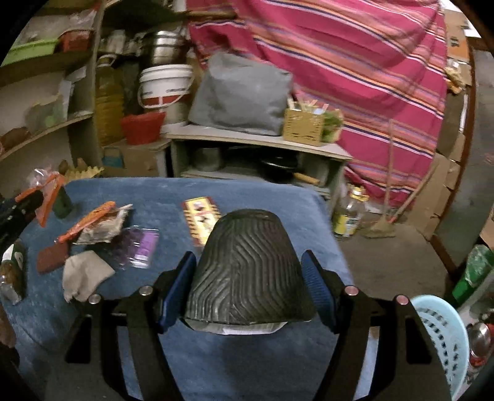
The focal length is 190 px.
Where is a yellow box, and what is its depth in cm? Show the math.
Pixel: (197, 216)
Edges: (187, 225), (220, 214)
Size in pixels = √((220 - 187)² + (225 - 214)²) = 35 px
Physical size ≈ 5.8 cm
Depth = focal length × physical size / size in pixels = 190 × 5.8 / 35 = 31.5 cm
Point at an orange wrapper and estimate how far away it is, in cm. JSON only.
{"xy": [90, 221], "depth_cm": 25.6}
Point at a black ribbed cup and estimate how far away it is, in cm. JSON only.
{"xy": [247, 271], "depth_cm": 9.2}
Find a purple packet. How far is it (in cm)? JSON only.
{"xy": [142, 246], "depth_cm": 25.8}
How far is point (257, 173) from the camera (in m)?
0.888
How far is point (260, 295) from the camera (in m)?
0.084
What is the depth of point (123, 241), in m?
0.258
